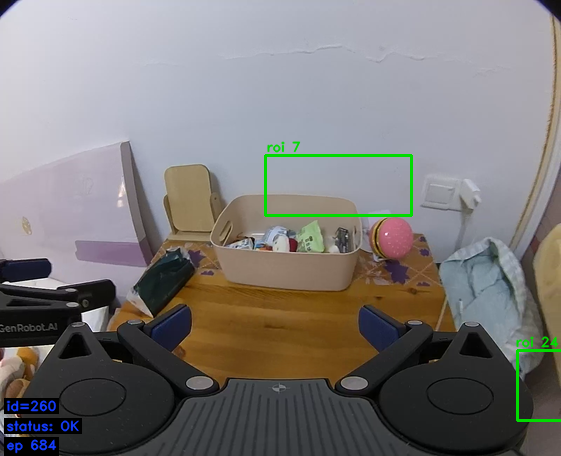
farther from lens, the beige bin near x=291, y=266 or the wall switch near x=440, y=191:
the wall switch
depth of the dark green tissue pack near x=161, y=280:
49 centimeters
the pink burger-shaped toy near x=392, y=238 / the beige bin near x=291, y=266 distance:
22 centimeters
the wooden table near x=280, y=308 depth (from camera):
49 centimeters
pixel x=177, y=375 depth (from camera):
6 centimeters
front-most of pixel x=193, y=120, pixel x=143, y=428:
pixel x=143, y=428
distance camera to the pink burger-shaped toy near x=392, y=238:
51 centimeters
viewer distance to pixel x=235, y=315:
48 centimeters
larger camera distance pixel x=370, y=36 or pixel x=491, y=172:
pixel x=491, y=172
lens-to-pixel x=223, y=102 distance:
52 centimeters
